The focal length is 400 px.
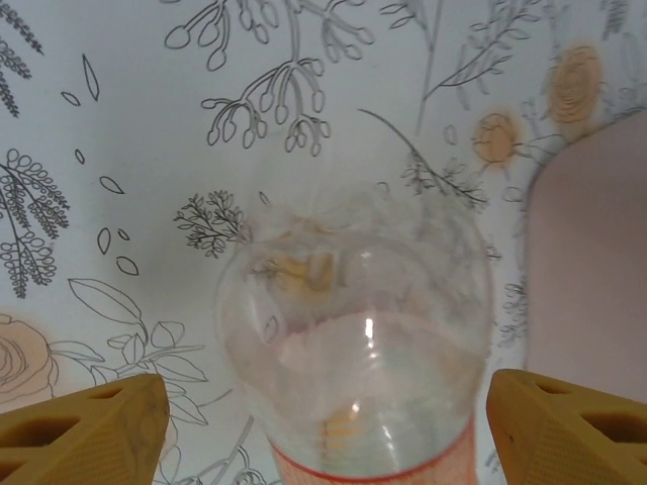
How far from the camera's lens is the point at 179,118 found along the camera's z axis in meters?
0.10

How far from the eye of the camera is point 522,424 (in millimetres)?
78

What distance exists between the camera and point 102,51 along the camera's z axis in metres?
0.09

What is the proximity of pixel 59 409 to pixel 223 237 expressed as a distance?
2.16 inches

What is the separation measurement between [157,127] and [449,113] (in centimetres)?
8.9

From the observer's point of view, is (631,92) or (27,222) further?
(631,92)

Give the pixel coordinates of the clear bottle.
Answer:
(353,333)

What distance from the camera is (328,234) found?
0.12 m

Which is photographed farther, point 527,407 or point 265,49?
point 265,49

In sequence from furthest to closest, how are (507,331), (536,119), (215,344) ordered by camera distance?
(507,331) → (536,119) → (215,344)

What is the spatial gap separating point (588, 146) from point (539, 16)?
49mm

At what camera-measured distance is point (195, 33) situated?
0.304 feet

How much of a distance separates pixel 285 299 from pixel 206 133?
0.181 feet

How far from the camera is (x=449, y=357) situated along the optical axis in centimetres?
16.5

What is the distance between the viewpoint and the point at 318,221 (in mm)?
122

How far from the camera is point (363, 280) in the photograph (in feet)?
0.45

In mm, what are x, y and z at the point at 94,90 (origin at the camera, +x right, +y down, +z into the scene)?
(-50, -34, 89)

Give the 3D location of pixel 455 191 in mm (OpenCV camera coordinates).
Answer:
(48, -18, 140)
